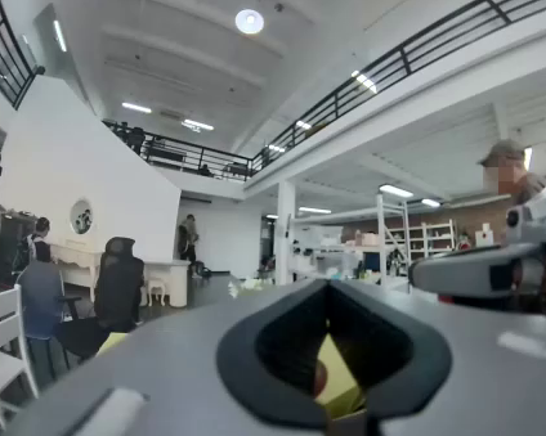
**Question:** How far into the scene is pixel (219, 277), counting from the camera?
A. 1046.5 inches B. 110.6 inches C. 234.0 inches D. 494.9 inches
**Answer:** C

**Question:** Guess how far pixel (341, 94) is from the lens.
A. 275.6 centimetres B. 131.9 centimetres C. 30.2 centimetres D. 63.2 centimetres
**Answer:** A

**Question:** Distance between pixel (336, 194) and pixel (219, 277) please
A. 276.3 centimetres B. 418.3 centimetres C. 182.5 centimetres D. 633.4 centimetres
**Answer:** B

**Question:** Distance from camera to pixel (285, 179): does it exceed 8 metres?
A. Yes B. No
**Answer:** B

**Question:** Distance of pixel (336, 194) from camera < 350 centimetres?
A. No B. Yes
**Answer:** A

